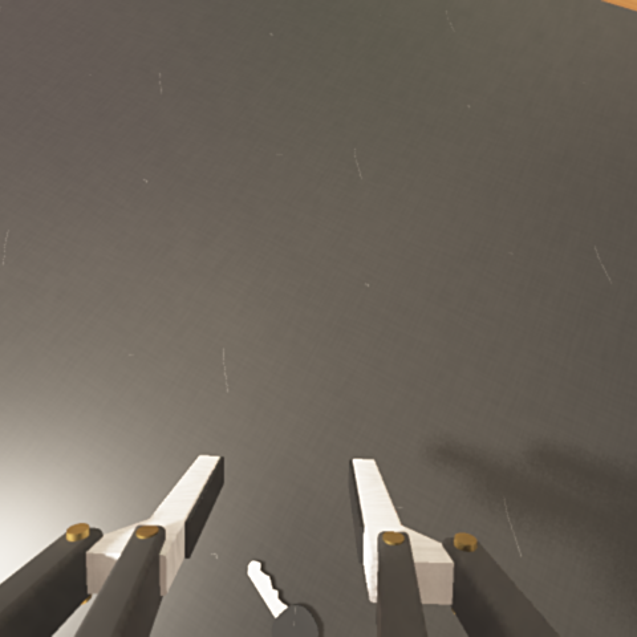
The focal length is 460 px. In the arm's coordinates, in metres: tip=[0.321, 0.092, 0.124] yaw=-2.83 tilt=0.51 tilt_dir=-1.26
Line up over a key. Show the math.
Key: pixel (284, 615)
Where the gripper would land: (297, 490)
Error right in the image ≈ -0.004 m
Error up in the image ≈ -0.056 m
Image right, in the arm's axes = (cos(yaw), sin(yaw)) = (cos(-2.83), sin(-2.83)) = (-0.952, -0.307)
Image up, in the arm's axes = (-sin(yaw), cos(yaw)) = (0.307, -0.952)
Move = error right * image right + error up * image up = -0.004 * (-0.952, -0.307) + (-0.056) * (0.307, -0.952) = (-0.013, 0.055) m
Target = tip + move = (0.321, 0.092) + (-0.013, 0.055) = (0.308, 0.147) m
Distance to move = sqrt((-0.013)^2 + 0.055^2) = 0.057 m
Lined up to begin with (within 0.02 m)? 0.057 >= 0.02, so no
